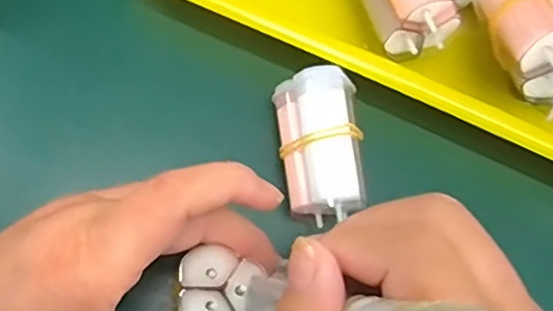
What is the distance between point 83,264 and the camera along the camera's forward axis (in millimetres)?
187

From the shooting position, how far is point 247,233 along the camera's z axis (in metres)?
0.238

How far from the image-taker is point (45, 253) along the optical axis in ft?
0.634

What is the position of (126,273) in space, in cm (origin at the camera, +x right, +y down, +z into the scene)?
(-4.9, 3.9, 19.3)

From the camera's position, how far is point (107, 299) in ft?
0.628

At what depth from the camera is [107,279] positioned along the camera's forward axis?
189mm

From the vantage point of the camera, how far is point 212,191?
0.207m

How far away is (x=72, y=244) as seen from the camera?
0.192 m

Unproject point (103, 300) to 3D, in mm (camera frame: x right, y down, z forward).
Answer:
(-57, 47, 190)

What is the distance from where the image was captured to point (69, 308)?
0.605ft

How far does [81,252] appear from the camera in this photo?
0.190 meters

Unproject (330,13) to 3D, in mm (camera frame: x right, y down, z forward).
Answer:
(25, -74, 344)
